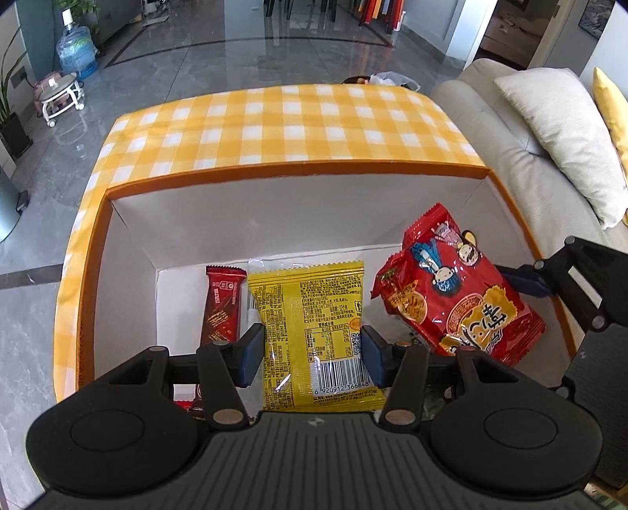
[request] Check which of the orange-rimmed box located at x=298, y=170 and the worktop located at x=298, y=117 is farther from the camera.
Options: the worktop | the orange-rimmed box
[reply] the worktop
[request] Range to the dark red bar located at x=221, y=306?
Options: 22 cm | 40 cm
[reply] 22 cm
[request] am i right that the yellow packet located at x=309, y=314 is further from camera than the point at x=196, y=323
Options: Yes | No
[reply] No
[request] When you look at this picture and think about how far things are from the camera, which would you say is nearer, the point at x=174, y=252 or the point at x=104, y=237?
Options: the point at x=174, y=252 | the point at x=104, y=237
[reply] the point at x=104, y=237
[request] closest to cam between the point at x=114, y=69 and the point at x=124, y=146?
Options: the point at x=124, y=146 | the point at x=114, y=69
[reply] the point at x=124, y=146
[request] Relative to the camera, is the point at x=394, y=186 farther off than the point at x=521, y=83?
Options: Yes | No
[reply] No
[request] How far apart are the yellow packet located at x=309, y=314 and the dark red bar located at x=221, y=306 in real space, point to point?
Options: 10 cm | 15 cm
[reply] 10 cm
